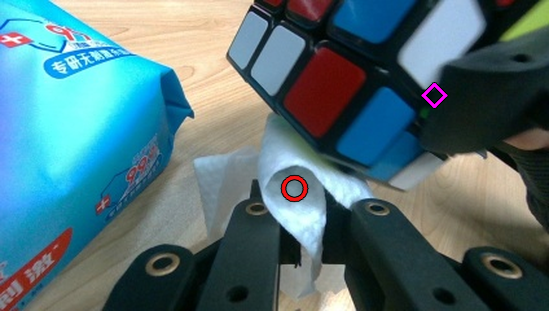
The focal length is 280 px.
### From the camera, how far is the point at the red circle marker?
0.099 m

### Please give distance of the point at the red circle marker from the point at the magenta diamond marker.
0.059 m

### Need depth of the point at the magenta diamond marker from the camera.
0.048 m

